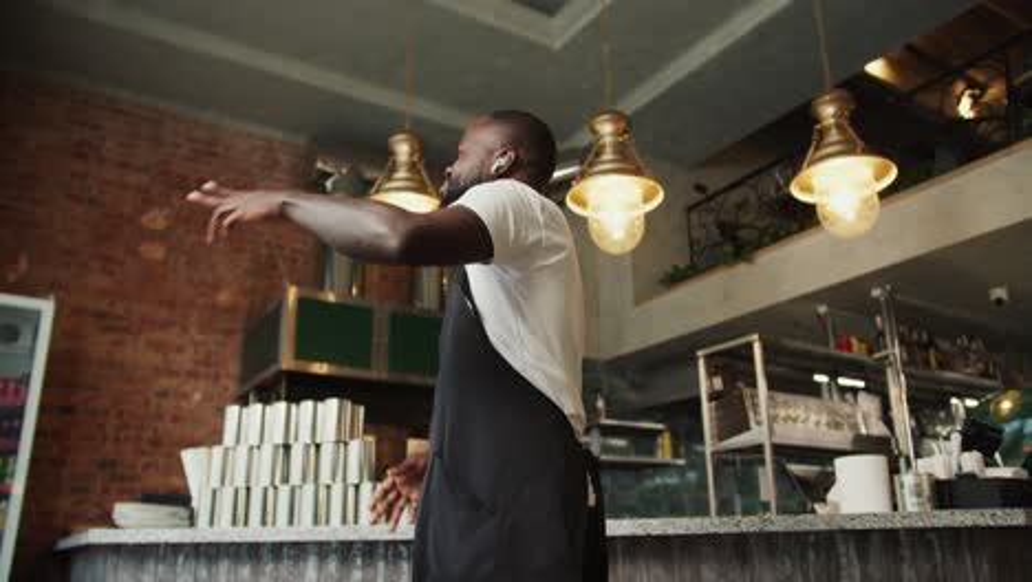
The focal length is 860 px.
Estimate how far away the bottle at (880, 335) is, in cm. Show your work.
Edges: (877, 314), (880, 350)
Real size ~ 23.5 cm
Size in pixels = sqrt((880 - 877)**2 + (350 - 314)**2) = 36 px
Depth = focal length * real size / size in pixels = 860 * 23.5 / 36 = 561.4 cm
